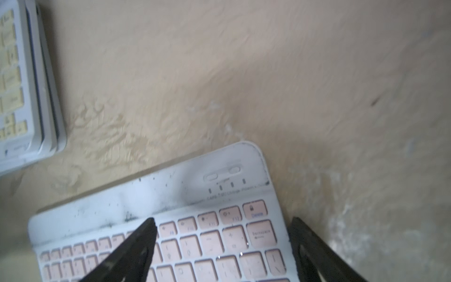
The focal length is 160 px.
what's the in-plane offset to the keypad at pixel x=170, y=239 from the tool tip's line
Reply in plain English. Move 4.0 cm left and 2.9 cm down to align with the keypad at pixel x=170, y=239.
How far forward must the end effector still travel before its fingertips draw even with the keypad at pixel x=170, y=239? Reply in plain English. About 1.3 cm.
